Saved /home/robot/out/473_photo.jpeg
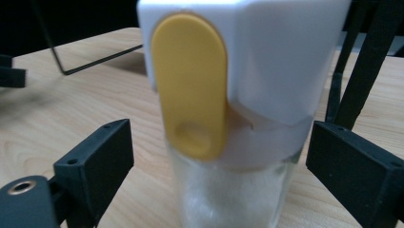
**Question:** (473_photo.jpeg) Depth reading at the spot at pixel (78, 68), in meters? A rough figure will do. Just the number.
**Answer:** 0.38

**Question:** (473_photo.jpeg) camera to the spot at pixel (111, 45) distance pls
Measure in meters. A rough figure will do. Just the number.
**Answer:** 0.51

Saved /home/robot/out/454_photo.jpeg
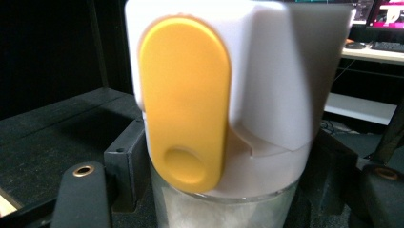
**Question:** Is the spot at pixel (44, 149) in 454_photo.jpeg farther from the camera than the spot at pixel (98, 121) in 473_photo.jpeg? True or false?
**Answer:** true

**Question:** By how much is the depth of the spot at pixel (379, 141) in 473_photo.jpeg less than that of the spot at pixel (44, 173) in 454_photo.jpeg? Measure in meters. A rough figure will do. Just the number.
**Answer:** 0.18

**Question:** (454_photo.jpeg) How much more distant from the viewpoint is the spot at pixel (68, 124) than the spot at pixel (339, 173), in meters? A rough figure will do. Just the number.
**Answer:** 0.46

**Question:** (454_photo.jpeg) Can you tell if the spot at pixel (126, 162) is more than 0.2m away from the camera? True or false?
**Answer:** false

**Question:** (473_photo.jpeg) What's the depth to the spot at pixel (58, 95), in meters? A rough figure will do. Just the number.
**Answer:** 0.30

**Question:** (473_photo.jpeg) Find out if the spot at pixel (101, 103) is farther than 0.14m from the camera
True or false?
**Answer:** true

